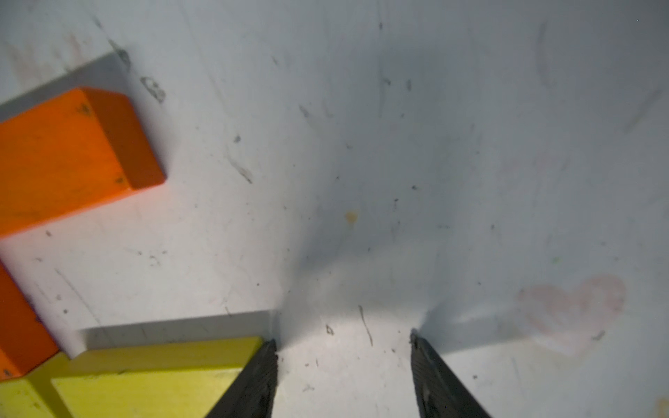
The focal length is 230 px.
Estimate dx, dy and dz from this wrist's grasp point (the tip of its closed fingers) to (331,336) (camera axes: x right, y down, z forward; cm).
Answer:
(-0.3, -0.4, 0.3)

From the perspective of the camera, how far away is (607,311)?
0.279 ft

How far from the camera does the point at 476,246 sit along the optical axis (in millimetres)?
83

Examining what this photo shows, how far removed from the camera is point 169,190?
0.281 ft

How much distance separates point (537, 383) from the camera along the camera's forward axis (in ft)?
0.315

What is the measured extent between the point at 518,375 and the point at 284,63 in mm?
140

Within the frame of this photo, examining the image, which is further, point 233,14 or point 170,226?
point 170,226

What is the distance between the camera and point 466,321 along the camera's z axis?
0.300ft

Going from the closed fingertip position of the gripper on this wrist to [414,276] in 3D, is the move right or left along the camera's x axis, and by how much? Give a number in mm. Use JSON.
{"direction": "right", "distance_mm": 28}

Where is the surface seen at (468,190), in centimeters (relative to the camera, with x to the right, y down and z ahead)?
(4.3, -0.8, 7.8)

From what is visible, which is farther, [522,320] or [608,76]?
[522,320]

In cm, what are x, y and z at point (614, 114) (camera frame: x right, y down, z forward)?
(8.1, -2.8, 6.9)

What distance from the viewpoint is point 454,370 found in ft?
0.321

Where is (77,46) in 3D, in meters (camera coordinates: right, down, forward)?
(-0.083, -0.050, 0.074)

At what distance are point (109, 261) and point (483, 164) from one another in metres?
0.145

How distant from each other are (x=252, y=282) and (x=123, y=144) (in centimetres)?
5.9

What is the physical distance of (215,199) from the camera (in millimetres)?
85

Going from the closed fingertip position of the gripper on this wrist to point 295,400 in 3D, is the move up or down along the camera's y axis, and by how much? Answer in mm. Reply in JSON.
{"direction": "down", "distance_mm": 29}

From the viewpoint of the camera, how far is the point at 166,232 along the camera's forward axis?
90 millimetres

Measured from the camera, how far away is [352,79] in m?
0.072

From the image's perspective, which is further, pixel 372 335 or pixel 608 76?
pixel 372 335

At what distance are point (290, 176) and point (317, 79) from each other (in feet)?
0.098

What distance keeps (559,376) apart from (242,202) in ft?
0.459

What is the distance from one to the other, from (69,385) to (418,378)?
0.472 ft

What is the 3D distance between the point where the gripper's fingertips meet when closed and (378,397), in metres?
0.032
